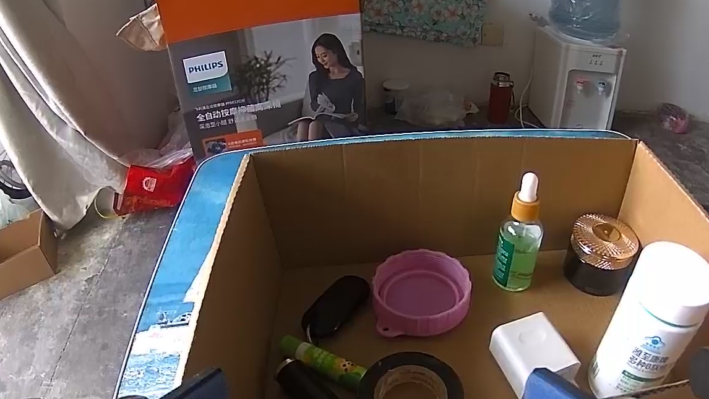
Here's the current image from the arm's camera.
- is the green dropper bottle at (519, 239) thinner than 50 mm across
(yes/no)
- Yes
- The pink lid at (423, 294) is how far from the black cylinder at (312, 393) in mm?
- Best guess: 120 mm.
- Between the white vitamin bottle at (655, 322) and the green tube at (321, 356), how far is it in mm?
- It comes to 209 mm.
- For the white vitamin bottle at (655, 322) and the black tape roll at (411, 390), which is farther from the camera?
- That would be the black tape roll.
